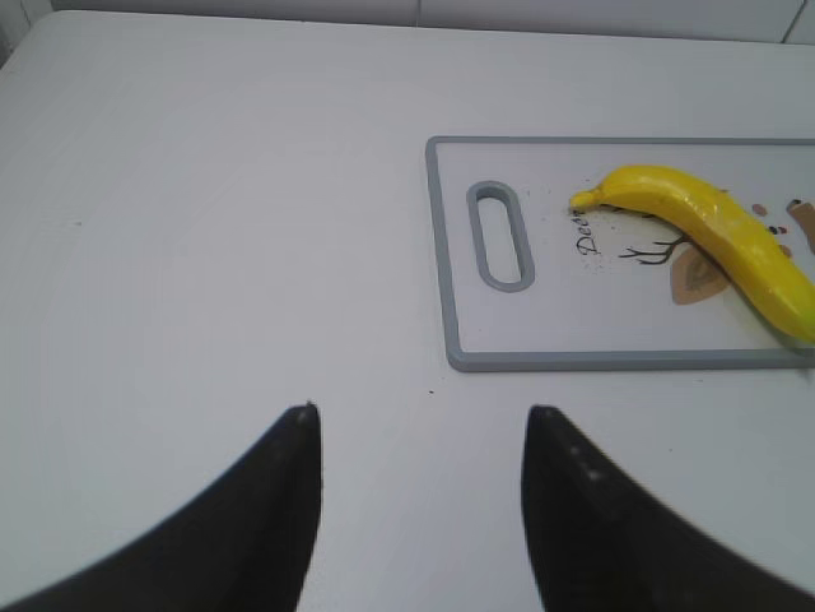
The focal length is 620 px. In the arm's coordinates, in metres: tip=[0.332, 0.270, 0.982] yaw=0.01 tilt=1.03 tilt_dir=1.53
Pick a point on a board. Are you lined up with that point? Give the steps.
Board: at (560, 320)
Going straight down, the gripper lands: below the image
Offset right in the image ≈ 0.115 m
Offset up in the image ≈ 0.193 m
Image right, in the arm's axes = (cos(yaw), sin(yaw)) = (cos(0.01), sin(0.01)) = (1.000, 0.010)
Image up, in the arm's axes = (-sin(yaw), cos(yaw)) = (-0.010, 1.000)
Move = offset right * image right + offset up * image up = 0.115 * (1.000, 0.010) + 0.193 * (-0.010, 1.000) = (0.113, 0.194) m
Goal = tip + move = (0.332, 0.270) + (0.113, 0.194) = (0.445, 0.464) m
Length of the move = sqrt(0.113^2 + 0.194^2) = 0.225 m
Lined up (within 0.02 m)? 0.225 >= 0.02, so no
